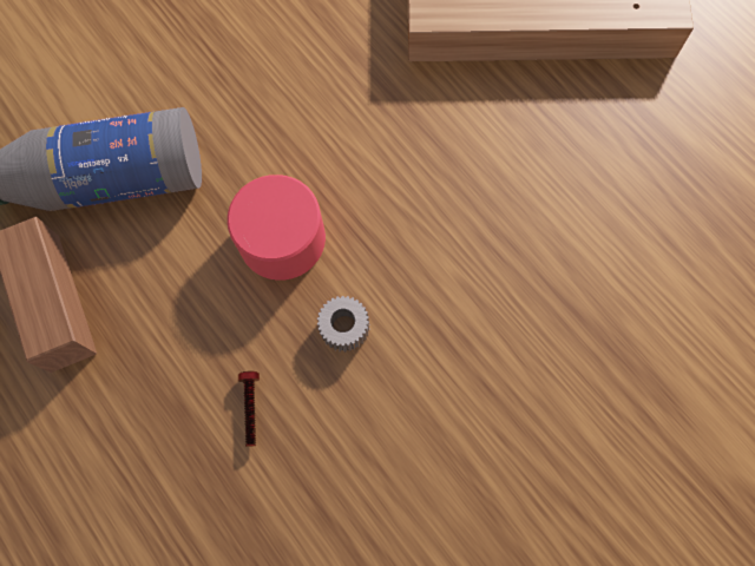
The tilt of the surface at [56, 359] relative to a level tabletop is 90°.
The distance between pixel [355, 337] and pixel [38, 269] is 16.8 cm.
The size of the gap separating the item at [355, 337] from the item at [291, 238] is 2.5 cm.
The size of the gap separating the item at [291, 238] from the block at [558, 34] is 11.1 cm.
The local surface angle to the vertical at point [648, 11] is 90°.
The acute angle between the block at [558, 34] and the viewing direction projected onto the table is 86°.
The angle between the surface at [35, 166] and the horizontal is 23°.
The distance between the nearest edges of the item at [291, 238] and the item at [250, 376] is 5.3 cm.
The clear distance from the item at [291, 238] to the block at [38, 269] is 9.1 cm.
